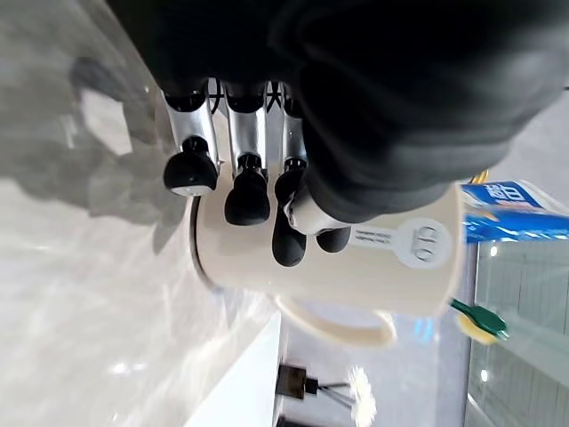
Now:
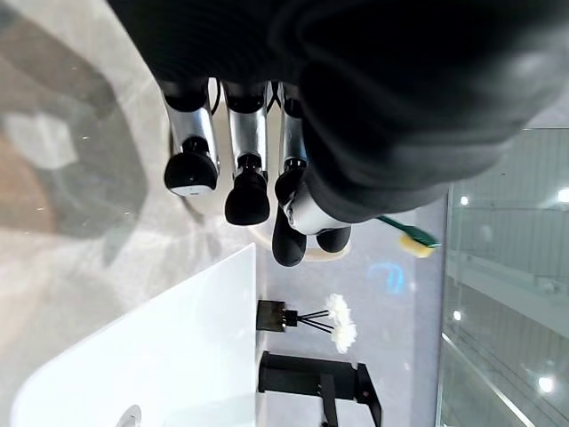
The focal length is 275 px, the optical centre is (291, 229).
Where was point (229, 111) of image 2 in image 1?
on the gripper
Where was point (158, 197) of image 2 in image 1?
[217, 310]
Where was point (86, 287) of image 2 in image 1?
[164, 409]
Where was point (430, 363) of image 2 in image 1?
out of view
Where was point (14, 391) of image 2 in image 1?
out of view
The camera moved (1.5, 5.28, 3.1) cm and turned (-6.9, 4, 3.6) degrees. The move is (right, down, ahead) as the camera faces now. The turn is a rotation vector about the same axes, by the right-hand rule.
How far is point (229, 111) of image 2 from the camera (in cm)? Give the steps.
Same point in image 1: it moves with the camera, so can't triangulate
Depth ≈ 14.5 cm
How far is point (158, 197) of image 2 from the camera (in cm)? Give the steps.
Same point in image 1: (217, 310)
Lens distortion: small
Without the rotation = (217, 310) rotated by (6.9, -4, -3.6) degrees = (203, 281)
Shift in y = 281 − 197 = 84 px
Pixels from centre = 281 − 229 = 52 px
Depth = (focal length × move down − pixels from centre × move ahead) / shift = (275 × 5.28 − 52 × 3.1) / 84 = (1452 − 161.2) / 84 = 1290.8 / 84 = 15.4 cm
